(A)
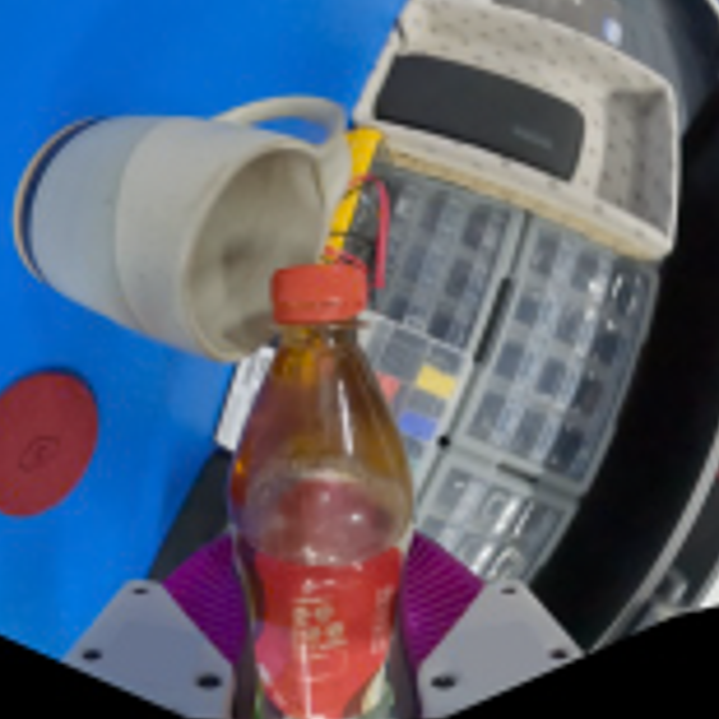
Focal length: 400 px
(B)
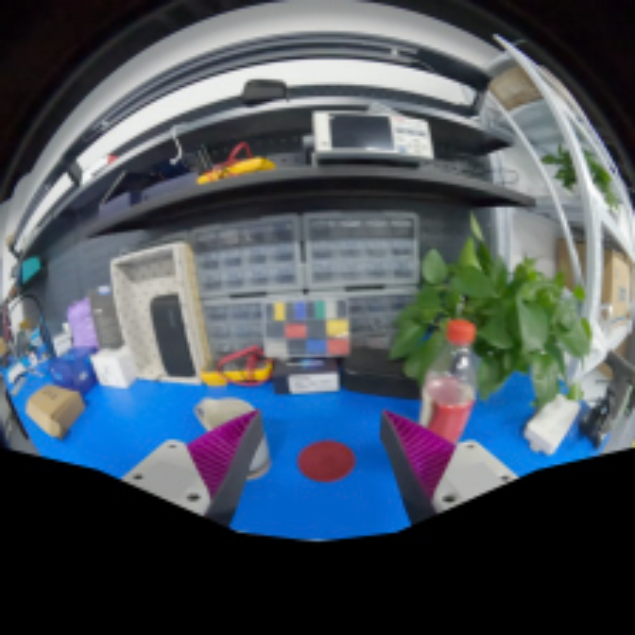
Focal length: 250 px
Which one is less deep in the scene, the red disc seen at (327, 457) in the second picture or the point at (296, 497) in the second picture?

Of the point at (296, 497) in the second picture and the red disc seen at (327, 457) in the second picture, the one nearer the lens is the point at (296, 497) in the second picture.

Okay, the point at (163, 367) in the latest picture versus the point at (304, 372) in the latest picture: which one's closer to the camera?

Depth-wise, of the point at (163, 367) in the latest picture and the point at (304, 372) in the latest picture, the nearer is the point at (304, 372) in the latest picture.

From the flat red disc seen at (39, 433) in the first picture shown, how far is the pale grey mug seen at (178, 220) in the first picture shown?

Measured in 3D, the distance from the flat red disc seen at (39, 433) in the first picture shown to the pale grey mug seen at (178, 220) in the first picture shown is 157 millimeters.

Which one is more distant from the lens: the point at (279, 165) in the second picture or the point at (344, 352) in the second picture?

As for the point at (279, 165) in the second picture and the point at (344, 352) in the second picture, the farther away is the point at (279, 165) in the second picture.

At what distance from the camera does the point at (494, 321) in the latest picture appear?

Relative to the camera, the point at (494, 321) in the latest picture sits at a depth of 280 millimeters.

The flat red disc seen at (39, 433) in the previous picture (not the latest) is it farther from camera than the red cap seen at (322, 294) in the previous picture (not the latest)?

Yes

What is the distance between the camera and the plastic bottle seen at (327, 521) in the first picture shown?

The plastic bottle seen at (327, 521) in the first picture shown sits 93 millimeters from the camera.

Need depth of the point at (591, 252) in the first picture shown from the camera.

The distance between the camera and the point at (591, 252) in the first picture shown comes out to 402 millimeters.

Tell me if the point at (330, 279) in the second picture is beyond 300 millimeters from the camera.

Yes

